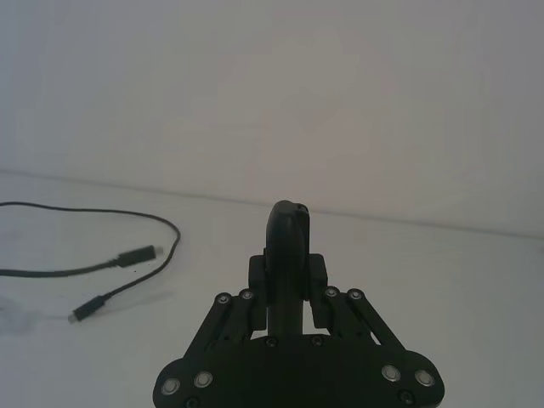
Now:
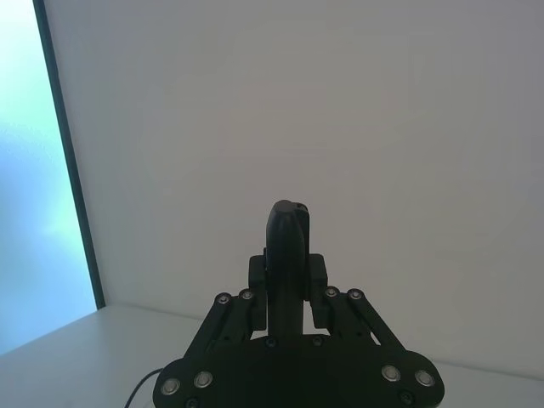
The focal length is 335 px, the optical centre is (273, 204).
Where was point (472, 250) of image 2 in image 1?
[328, 101]
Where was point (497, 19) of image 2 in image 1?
out of view
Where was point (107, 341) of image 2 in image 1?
out of view
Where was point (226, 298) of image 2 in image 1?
on the gripper
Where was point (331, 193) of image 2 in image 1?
[201, 32]
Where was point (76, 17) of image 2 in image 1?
out of view
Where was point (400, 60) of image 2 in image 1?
out of view
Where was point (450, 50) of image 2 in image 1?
out of view
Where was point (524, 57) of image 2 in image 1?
out of view
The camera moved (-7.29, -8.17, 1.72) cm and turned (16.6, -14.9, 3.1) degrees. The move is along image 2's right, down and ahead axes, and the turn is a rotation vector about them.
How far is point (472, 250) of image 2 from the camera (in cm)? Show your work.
Match in image 1: (328, 101)
Lens distortion: small
Without the rotation = (328, 101) rotated by (-16.6, 14.9, -3.1) degrees = (416, 192)
Shift in y = 192 - 250 = -58 px
Pixels from centre = 192 - 204 = -12 px
Depth = (focal length × move down - pixels from centre × move ahead) / shift = (335 × (-8.17) - (-12) × 1.72) / (-58) = (-2736.95 - (-20.64)) / (-58) = -2716.31 / (-58) = 46.8 cm
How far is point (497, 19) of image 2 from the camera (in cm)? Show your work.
Match in image 1: out of view, so can't triangulate
Estimated depth ≈ 40.6 cm
